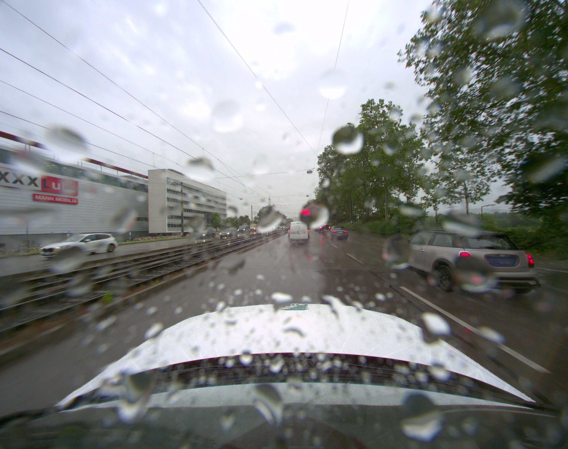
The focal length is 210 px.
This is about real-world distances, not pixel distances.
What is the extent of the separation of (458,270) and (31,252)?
3218 centimetres

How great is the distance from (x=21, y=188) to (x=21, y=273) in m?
74.3

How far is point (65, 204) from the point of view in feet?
209

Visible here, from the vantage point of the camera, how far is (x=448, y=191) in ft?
45.2

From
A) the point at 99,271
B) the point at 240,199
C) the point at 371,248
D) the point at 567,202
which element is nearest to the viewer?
the point at 567,202

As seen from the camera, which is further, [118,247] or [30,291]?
[118,247]

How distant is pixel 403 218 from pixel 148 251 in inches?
876

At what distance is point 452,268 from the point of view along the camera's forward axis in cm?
459

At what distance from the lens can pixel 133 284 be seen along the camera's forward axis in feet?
23.7

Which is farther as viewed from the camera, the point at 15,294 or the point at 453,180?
the point at 453,180

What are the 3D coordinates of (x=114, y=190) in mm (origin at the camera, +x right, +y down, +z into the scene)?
(-65233, -12165, 79876)

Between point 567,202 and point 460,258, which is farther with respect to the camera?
point 567,202

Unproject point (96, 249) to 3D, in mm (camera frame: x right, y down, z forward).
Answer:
(-14438, 1948, 16035)

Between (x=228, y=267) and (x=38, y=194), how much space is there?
82978mm

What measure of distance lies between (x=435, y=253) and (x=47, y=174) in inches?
3581

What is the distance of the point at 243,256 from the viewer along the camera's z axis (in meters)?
10.5

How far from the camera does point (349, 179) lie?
89.4 feet

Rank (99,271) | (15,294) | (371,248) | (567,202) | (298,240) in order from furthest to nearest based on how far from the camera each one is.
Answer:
(298,240), (371,248), (99,271), (567,202), (15,294)

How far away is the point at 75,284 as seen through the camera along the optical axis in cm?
668

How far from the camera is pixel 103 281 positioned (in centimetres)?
750

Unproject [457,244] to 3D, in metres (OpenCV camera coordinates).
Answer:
(4.03, 0.50, 5.06)

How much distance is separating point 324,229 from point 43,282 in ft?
95.2

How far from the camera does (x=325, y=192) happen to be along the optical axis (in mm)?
58778
